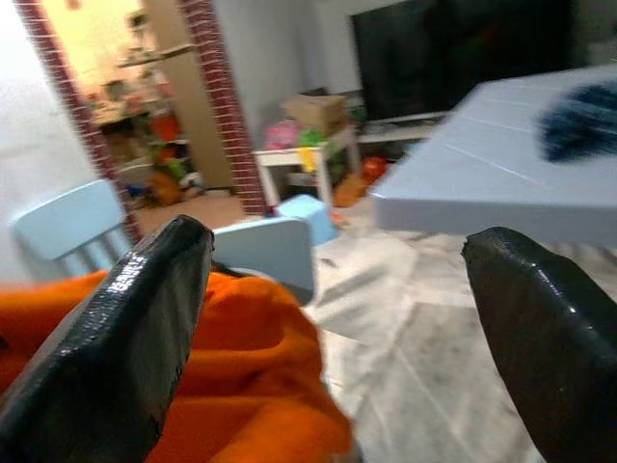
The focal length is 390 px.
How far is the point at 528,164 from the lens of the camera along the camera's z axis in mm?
459

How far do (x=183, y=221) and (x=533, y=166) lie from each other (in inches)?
18.33

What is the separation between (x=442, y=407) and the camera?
102.4 centimetres

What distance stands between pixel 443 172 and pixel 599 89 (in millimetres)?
195

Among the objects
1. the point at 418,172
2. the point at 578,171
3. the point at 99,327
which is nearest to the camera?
the point at 99,327

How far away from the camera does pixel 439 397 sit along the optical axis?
1048mm

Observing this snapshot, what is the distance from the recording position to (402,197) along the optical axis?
451 millimetres

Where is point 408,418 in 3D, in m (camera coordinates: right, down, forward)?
(0.260, 0.492, 1.016)

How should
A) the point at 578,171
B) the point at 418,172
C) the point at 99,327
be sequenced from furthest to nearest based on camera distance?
1. the point at 418,172
2. the point at 578,171
3. the point at 99,327

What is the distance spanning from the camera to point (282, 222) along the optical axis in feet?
2.470

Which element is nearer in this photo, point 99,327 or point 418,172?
point 99,327

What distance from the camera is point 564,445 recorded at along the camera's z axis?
6.7 centimetres

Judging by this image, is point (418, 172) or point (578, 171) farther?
point (418, 172)

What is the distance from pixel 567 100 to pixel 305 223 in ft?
1.468

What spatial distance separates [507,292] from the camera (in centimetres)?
8.1

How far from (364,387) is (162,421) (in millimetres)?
1156

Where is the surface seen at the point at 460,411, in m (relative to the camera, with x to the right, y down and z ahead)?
(0.389, 0.468, 1.002)

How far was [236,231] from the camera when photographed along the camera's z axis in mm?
752

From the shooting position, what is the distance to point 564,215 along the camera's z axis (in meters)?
0.368

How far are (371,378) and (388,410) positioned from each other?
11.9 centimetres

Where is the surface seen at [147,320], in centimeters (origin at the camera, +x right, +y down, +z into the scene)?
(-2.6, 1.5, 6.5)

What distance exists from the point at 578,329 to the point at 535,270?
1.5 centimetres
